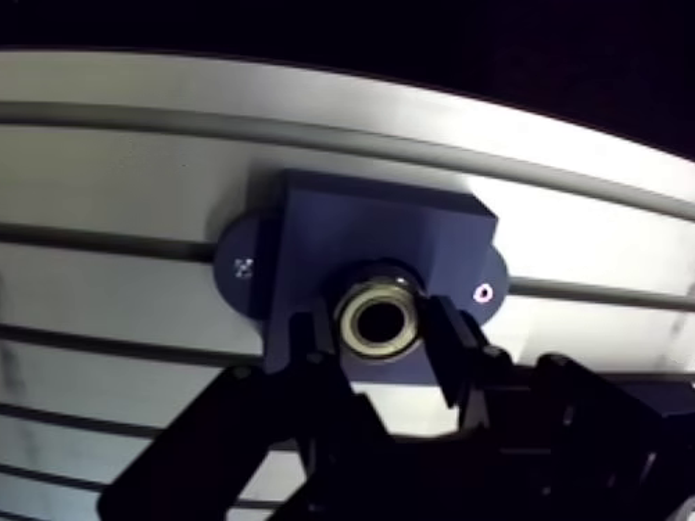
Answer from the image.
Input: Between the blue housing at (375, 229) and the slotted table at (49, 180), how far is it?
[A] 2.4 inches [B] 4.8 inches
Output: B
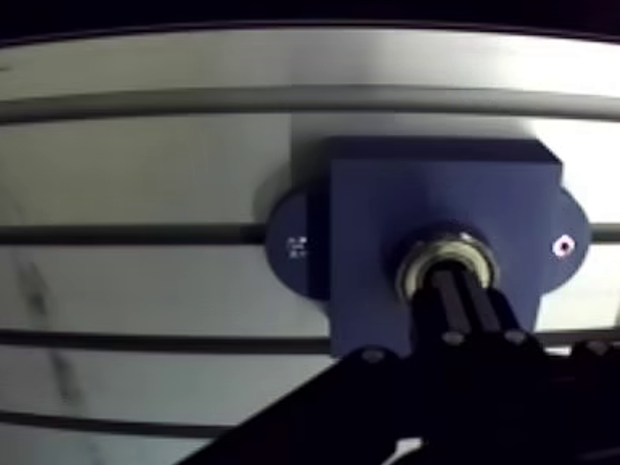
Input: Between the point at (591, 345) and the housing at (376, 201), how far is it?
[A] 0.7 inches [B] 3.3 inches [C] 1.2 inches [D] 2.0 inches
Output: B
